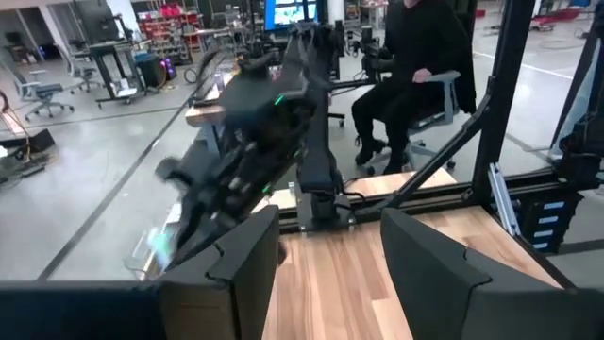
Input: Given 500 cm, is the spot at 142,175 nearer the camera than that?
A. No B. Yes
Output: B
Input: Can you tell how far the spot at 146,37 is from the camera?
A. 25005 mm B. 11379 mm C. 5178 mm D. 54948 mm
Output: C
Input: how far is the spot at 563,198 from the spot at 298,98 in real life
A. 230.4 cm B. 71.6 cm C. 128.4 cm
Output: B
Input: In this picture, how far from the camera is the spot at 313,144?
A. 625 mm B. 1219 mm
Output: A
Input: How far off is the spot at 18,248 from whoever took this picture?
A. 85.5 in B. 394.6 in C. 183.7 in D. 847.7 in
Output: A
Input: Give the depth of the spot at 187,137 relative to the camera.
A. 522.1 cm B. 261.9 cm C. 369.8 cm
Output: C
